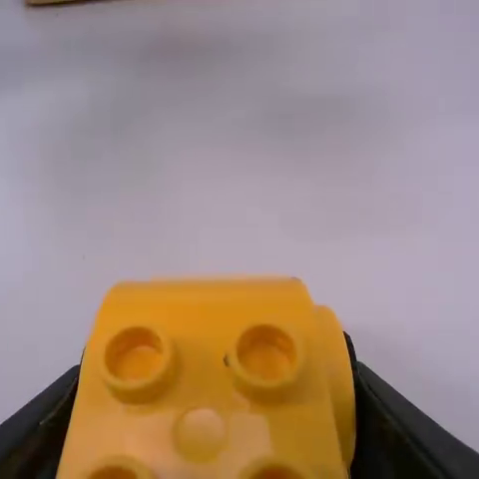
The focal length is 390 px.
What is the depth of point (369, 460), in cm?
6.2
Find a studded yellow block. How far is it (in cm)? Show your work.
Location: (218, 378)
Edges: (80, 378), (351, 378)
Span in the image = 351 − 80 = 271 px
Physical span ≈ 5.2 cm
Depth = focal length × physical span / span in the image = 390 × 5.2 / 271 = 7.5 cm
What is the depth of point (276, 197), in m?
0.160
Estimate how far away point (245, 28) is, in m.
0.281
